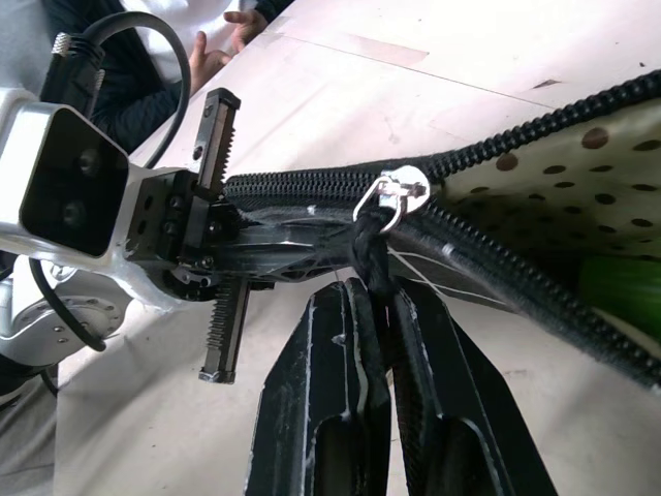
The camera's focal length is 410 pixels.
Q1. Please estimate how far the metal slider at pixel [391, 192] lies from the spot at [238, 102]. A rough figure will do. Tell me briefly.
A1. Around 13 centimeters.

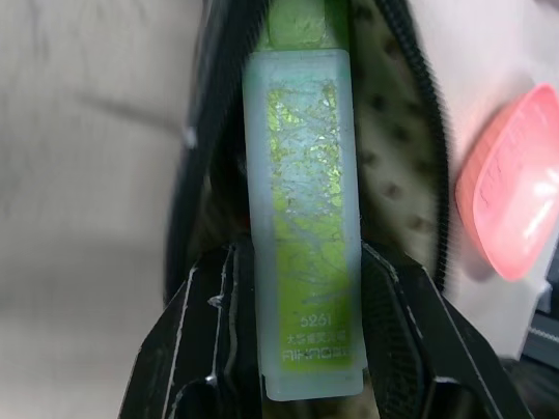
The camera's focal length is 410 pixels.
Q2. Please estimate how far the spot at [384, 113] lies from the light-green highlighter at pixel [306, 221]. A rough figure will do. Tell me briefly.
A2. Around 4 centimeters.

